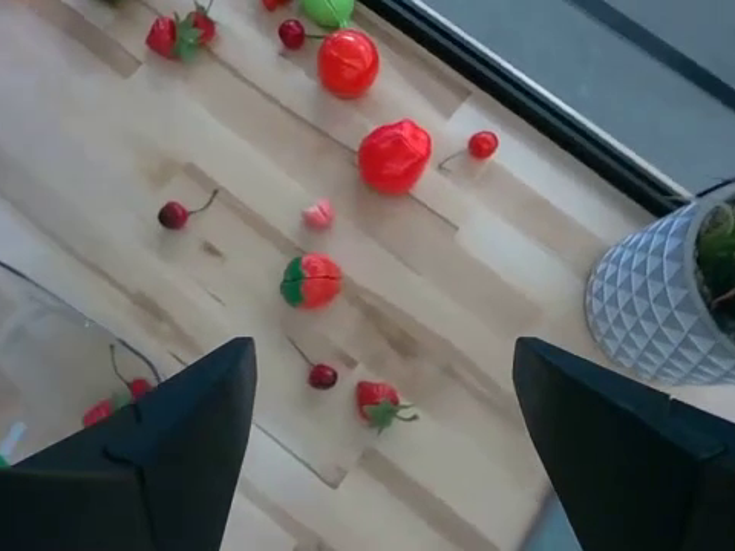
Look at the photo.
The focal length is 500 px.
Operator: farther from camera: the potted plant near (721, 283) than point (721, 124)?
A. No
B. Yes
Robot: A
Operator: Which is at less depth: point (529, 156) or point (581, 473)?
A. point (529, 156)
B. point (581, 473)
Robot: B
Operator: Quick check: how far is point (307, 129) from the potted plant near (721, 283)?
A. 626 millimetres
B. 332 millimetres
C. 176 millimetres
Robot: B
